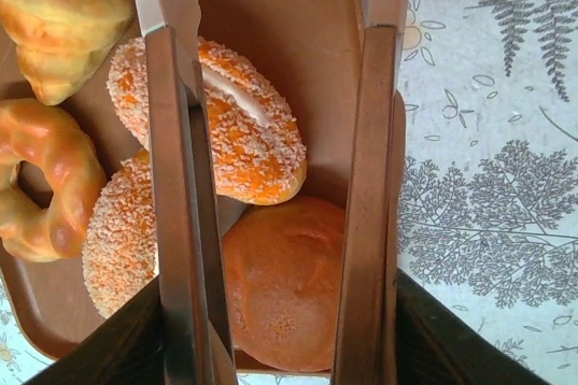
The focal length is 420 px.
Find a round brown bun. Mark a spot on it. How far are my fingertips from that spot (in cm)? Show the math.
Where the fingertips would meet: pixel (279, 289), depth ≈ 9.6 cm
Round brown bun: pixel (284, 247), depth ≈ 19.6 cm
Ahead = object depth − fingertip depth = 19.6 − 9.6 = 10.0 cm
Right of the fingertips ≈ 0.5 cm
Down from the fingertips ≈ 1.4 cm
Total distance = √(ahead² + right² + down²) = √(10.0² + 0.5² + 1.4²) = 10.1 cm
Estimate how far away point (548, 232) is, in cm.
20.6
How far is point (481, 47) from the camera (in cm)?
19.3
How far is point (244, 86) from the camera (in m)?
0.18
